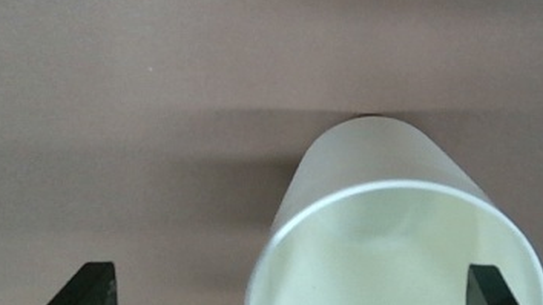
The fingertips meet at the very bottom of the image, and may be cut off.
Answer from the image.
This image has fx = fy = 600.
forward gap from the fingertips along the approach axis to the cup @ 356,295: 0.04 metres.
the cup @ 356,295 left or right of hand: Right.
